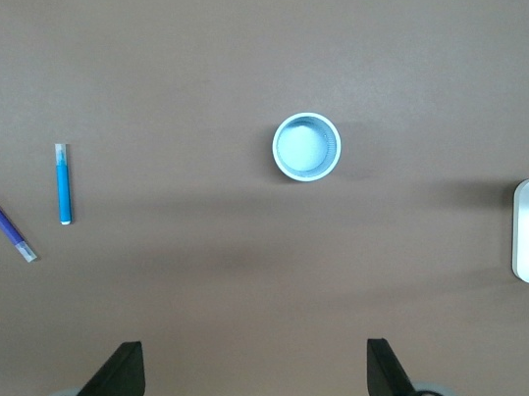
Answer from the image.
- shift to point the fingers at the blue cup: 2.2 inches right, 4.1 inches up
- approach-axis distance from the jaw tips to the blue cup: 17.0 inches
